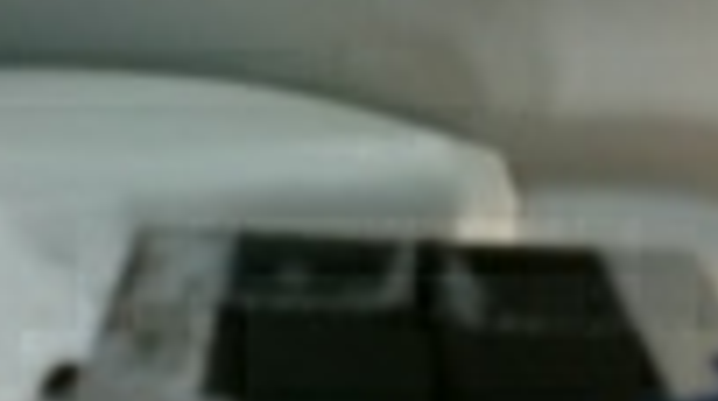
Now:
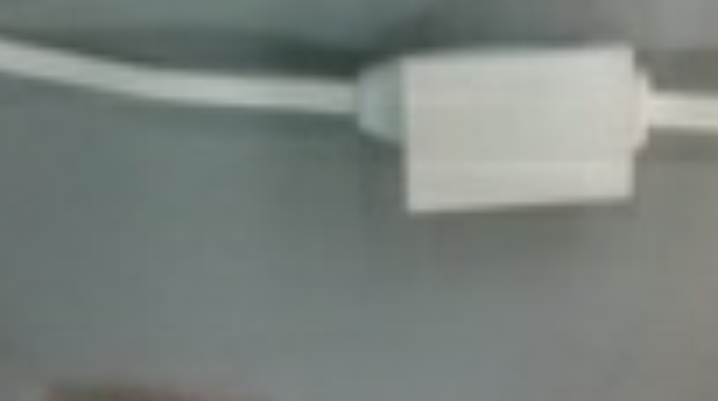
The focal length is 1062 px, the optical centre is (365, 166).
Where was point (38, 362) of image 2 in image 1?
out of view
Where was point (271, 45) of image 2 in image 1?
out of view
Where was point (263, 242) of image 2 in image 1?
out of view
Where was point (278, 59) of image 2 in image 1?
out of view
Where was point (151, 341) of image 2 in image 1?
out of view
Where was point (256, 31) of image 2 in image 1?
out of view
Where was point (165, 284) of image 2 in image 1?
out of view
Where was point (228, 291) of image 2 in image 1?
out of view
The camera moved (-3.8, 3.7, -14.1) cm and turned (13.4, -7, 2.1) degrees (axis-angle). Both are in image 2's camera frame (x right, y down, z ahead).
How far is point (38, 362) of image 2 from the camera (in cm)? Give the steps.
Same point in image 1: out of view, so can't triangulate
Estimated depth: about 26.9 cm
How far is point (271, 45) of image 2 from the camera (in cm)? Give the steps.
Same point in image 1: out of view, so can't triangulate
Estimated depth: about 23.0 cm
